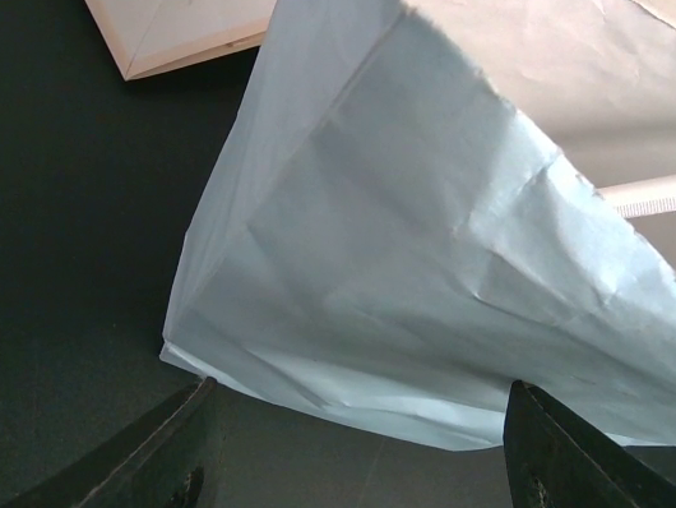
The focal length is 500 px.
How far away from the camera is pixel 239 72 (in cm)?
37.3

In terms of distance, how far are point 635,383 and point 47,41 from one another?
369 millimetres

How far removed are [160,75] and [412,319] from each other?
12.48 inches

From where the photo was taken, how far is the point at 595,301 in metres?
0.06

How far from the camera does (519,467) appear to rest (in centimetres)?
8.7

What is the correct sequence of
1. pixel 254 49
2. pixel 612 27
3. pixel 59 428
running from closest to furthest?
1. pixel 612 27
2. pixel 59 428
3. pixel 254 49

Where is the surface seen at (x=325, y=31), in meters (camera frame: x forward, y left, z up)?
(0.069, 0.002, 0.031)

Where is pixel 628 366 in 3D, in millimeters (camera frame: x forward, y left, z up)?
(75, -45, -17)

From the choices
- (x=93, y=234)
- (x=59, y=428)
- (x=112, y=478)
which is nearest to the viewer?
(x=112, y=478)

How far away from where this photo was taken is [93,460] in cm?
6.6

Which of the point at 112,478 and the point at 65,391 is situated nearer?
the point at 112,478

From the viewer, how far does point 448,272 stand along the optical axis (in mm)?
71

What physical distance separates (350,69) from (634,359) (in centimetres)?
5.8

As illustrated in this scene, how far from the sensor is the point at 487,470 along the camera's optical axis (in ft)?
1.10

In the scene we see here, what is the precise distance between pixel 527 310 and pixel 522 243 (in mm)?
14

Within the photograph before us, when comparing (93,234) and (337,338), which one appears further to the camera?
(93,234)

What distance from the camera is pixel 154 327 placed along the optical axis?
28.5 cm

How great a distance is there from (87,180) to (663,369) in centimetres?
30.6

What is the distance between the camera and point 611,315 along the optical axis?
0.205ft

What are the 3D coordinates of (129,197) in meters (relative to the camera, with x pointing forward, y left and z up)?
(0.305, 0.125, 0.034)

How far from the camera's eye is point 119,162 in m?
0.31
